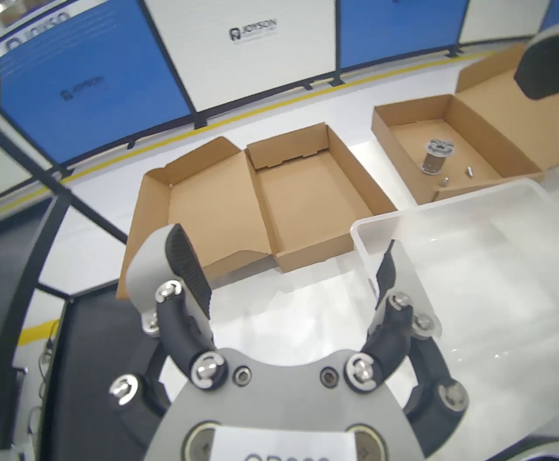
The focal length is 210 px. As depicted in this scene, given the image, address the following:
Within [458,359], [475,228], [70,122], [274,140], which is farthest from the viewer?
[70,122]

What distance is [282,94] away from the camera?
2040 mm

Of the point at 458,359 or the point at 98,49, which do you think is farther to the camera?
the point at 98,49

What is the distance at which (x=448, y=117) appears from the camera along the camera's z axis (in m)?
0.525

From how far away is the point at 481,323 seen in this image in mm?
275

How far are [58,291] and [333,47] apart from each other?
7.916ft

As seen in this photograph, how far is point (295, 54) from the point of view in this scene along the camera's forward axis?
1.714m

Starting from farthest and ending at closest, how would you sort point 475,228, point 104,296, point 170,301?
point 104,296, point 475,228, point 170,301

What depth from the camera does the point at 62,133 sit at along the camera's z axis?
158.3cm

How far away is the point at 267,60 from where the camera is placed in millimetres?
1701

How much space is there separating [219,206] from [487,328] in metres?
0.480

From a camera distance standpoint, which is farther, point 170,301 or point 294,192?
point 294,192

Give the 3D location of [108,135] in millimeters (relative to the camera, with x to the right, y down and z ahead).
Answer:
(-1477, -833, 1735)

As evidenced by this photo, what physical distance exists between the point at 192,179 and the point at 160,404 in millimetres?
496

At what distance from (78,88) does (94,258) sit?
1.334 m

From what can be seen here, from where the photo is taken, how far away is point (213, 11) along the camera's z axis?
4.476ft

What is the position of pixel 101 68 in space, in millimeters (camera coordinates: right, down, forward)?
(-1298, -1194, 1400)

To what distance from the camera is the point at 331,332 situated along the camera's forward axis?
30.6 centimetres

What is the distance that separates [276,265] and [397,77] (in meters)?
2.383

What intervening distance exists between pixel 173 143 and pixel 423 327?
2.186 m

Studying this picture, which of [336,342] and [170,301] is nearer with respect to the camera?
[170,301]

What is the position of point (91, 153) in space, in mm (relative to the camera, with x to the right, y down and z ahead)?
(-1674, -704, 1776)

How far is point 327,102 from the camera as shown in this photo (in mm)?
1822
